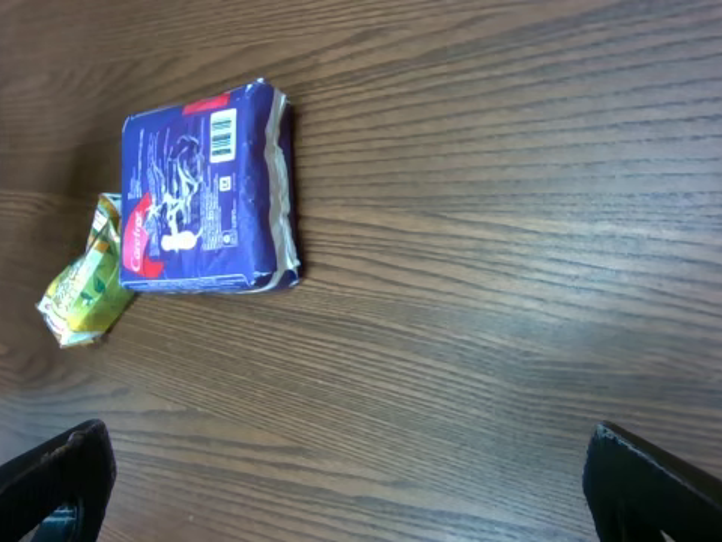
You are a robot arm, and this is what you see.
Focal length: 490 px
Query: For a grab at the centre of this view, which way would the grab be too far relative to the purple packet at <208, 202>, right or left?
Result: right
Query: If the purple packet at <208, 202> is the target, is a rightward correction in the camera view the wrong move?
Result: yes
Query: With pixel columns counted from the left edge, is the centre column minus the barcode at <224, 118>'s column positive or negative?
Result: positive
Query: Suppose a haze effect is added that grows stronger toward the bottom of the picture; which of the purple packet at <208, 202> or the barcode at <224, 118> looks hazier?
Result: the purple packet
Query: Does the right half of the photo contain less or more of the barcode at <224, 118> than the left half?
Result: less
